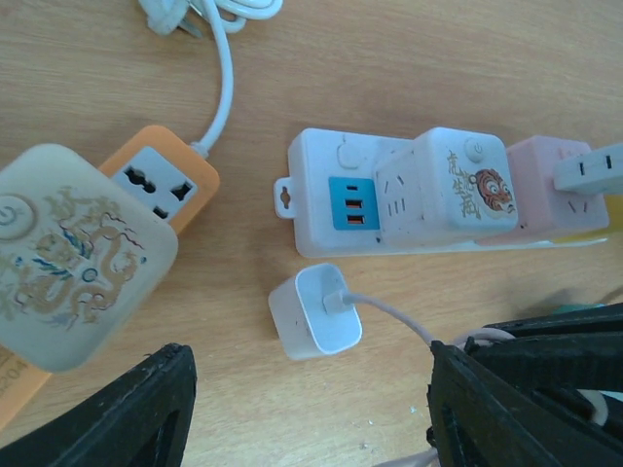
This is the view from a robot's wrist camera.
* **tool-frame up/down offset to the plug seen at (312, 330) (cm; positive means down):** 4.9
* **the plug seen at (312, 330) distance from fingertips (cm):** 8.6
